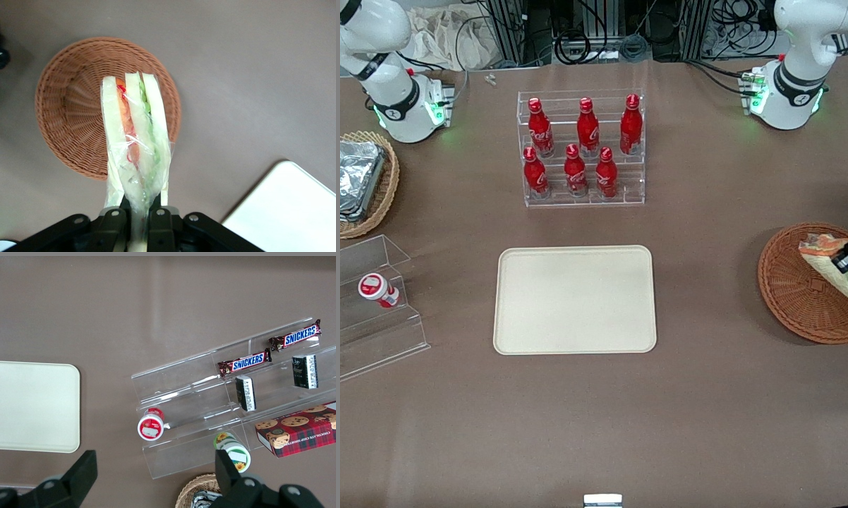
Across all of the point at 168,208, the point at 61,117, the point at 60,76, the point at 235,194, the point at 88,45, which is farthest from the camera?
the point at 235,194

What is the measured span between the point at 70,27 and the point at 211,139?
387 mm

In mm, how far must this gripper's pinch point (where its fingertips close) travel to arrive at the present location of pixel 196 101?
319

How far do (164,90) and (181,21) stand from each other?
0.147 metres

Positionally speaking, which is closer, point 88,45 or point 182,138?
point 88,45

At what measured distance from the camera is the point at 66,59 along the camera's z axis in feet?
1.275

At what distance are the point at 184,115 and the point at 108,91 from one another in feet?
1.060

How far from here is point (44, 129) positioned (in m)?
0.415

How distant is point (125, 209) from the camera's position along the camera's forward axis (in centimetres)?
12.3

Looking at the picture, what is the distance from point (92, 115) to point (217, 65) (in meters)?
0.292

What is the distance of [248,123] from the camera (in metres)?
0.465

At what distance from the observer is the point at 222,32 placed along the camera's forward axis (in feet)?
1.376

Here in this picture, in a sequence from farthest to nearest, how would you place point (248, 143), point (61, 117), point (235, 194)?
1. point (235, 194)
2. point (248, 143)
3. point (61, 117)

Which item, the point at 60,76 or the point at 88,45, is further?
the point at 60,76

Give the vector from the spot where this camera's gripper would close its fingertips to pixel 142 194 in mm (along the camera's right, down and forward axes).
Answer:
(-5, -11, -35)

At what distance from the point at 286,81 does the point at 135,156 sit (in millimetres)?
433

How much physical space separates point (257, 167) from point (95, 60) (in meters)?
0.441

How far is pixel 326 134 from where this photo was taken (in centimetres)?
47.0

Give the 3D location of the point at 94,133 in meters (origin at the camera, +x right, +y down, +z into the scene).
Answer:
(-0.170, 0.011, 0.462)

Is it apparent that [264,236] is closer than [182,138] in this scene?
No

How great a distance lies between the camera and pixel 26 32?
42.1 cm

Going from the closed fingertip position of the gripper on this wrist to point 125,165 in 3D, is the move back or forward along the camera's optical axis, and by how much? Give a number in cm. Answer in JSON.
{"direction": "back", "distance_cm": 3.2}

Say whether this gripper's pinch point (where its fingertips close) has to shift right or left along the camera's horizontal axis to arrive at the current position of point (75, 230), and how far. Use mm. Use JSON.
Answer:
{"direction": "left", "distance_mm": 34}

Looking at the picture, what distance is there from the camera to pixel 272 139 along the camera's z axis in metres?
0.474

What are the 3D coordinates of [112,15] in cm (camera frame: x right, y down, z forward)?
(-11.6, -23.1, 41.2)

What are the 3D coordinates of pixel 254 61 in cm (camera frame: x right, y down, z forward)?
(18.1, -14.4, 43.3)

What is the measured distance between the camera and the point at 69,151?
445 mm
